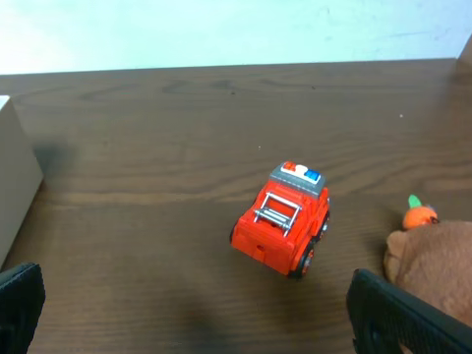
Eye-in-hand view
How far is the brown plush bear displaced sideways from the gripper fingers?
Right 153 millimeters

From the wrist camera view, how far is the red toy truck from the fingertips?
154 millimeters

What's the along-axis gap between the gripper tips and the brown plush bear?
82 millimeters

